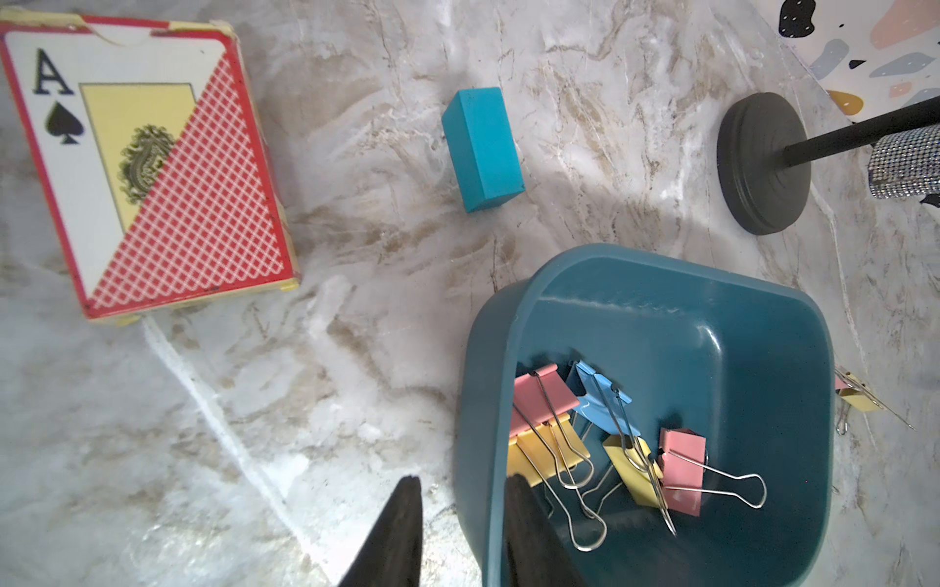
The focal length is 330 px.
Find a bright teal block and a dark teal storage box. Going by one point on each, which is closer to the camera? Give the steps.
Bright teal block: at (475, 119), depth ~ 16.0 cm
Dark teal storage box: at (713, 345), depth ~ 25.9 cm
Comparison: 16.0 < 25.9
Answer: bright teal block
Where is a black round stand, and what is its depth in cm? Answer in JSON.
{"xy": [765, 149], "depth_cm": 27.0}
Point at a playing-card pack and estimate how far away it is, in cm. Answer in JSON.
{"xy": [132, 96], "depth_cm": 11.4}
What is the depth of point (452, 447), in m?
0.180
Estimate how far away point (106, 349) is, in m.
0.126
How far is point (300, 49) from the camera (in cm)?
15.3
